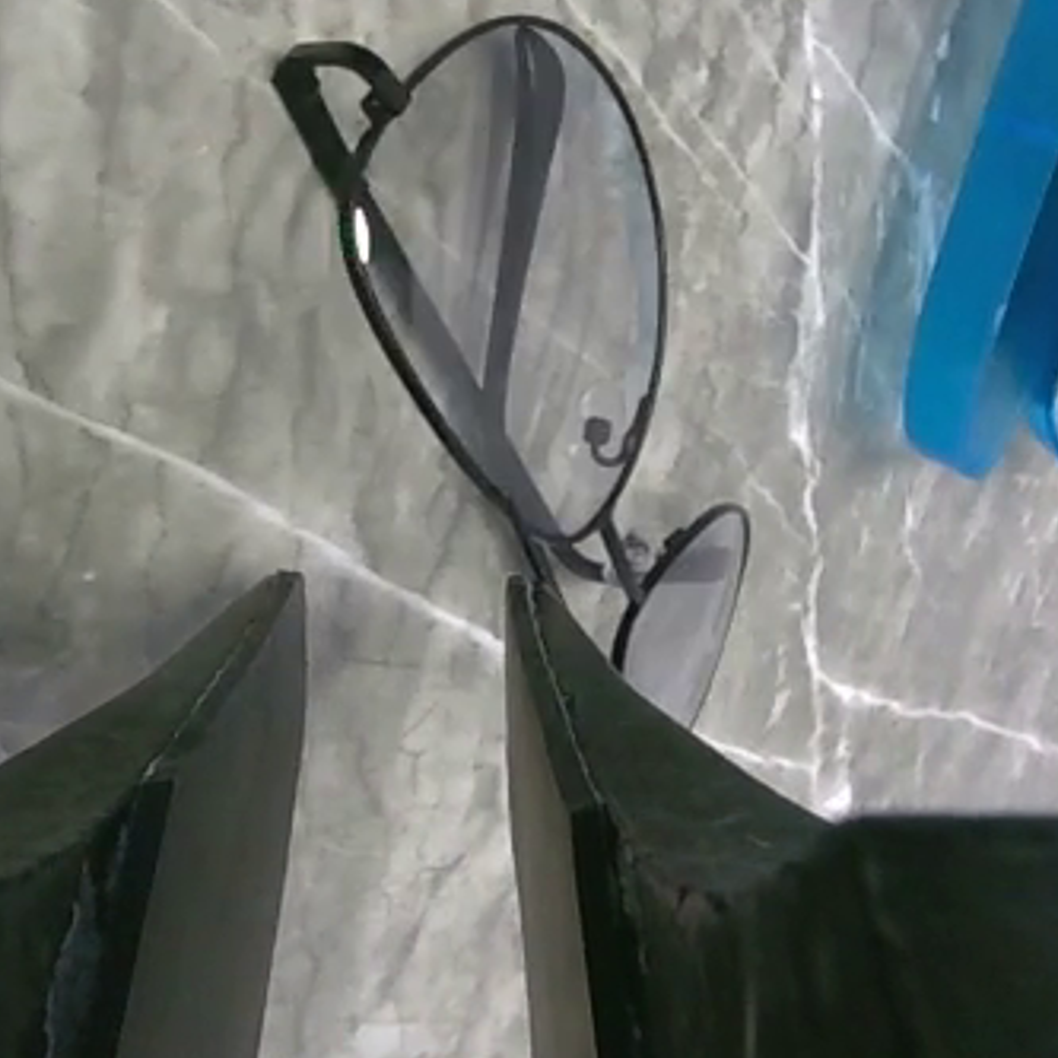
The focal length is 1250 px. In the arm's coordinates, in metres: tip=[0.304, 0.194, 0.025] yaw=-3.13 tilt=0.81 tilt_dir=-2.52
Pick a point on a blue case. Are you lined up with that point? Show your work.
Blue case: pixel (996, 322)
Going straight down, the gripper lands at: (320, 562)
Gap right in the image ≈ 0.119 m
Gap up in the image ≈ 0.012 m
Image right, in the arm's axes = (cos(yaw), sin(yaw)) = (cos(-3.13), sin(-3.13)) = (-1.000, -0.012)
Image up, in the arm's axes = (-sin(yaw), cos(yaw)) = (0.012, -1.000)
Move = gap right × image right + gap up × image up = 0.119 × (-1.000, -0.012) + 0.012 × (0.012, -1.000) = (-0.119, -0.013) m
New position = tip + move = (0.304, 0.194) + (-0.119, -0.013) = (0.185, 0.181) m
Distance to move = √((-0.119)² + (-0.013)²) = 0.120 m
Lined up (within 0.02 m)? 0.120 ≥ 0.02, so no
